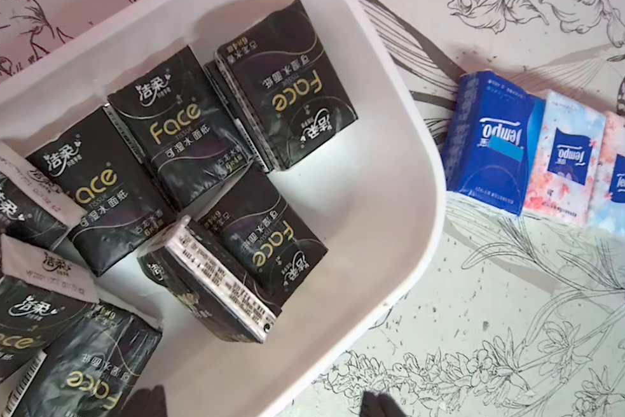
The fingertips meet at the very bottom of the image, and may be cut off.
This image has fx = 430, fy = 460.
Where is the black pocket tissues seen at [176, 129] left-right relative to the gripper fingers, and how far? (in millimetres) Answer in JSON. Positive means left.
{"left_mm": 43}

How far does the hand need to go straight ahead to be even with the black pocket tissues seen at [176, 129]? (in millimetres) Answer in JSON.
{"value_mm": 132}

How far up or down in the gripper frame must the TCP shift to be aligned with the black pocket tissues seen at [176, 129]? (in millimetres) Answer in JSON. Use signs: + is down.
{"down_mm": -12}

